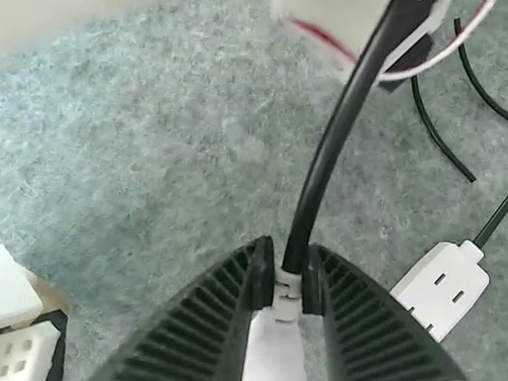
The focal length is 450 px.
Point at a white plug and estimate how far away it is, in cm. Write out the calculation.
Pixel: (444, 284)
Opposite edges: (422, 259), (470, 307)
Apparent size = √((470 - 422)² + (307 - 259)²) = 68 px
True size ≈ 3.1 cm
Depth = focal length · true size / apparent size = 450 · 3.1 / 68 = 20.5 cm
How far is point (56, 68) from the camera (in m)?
0.249
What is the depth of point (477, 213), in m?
0.241
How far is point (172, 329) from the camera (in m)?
0.091
